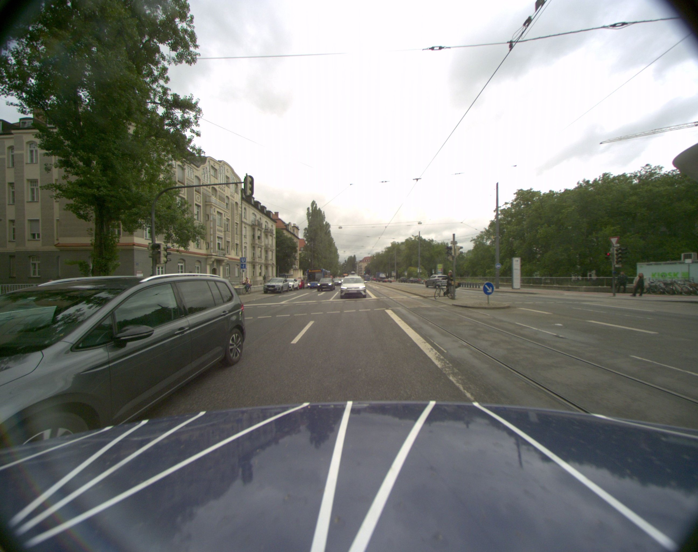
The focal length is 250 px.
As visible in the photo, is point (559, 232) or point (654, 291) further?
point (559, 232)

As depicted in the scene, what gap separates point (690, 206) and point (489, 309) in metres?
55.6

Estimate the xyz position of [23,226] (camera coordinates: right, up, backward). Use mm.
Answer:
(-32249, 5111, -24141)

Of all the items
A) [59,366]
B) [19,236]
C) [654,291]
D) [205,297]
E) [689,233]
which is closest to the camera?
[59,366]

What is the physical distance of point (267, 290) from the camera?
25159 mm

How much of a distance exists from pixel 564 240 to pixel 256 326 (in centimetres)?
6461

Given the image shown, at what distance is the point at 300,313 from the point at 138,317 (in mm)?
7401

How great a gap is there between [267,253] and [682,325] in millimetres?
60659

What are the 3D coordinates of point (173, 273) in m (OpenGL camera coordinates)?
(-20.18, 0.64, -27.89)

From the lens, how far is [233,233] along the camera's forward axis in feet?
139

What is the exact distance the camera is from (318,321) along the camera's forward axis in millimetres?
9084

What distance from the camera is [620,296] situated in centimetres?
1792

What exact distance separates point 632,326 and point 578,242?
169ft

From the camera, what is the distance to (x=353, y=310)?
37.3 ft

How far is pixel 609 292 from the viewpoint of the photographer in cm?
2070

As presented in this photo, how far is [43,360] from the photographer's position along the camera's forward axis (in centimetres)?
202

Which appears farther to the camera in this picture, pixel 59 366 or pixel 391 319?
pixel 391 319

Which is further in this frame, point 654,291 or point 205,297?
point 654,291

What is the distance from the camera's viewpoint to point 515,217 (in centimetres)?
6326

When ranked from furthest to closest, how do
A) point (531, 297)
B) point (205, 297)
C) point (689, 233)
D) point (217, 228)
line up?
1. point (689, 233)
2. point (217, 228)
3. point (531, 297)
4. point (205, 297)

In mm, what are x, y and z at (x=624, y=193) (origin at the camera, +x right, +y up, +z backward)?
(49403, 15272, -44183)

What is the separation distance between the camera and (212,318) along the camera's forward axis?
392cm

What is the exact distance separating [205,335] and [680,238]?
77.1 m
